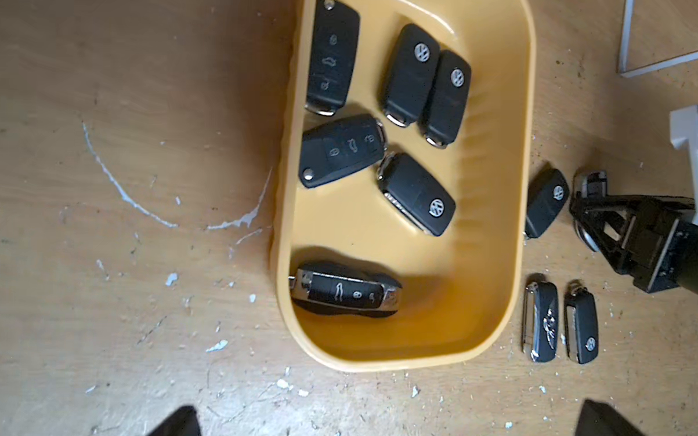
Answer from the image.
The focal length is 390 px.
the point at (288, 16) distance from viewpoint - 25.7 centimeters
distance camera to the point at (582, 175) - 38.3 centimeters
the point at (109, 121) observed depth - 22.1 centimeters
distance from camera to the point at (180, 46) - 23.3 centimeters
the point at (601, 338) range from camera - 41.3 centimeters
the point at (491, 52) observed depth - 28.9 centimeters
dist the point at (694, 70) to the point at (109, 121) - 68.0 centimeters
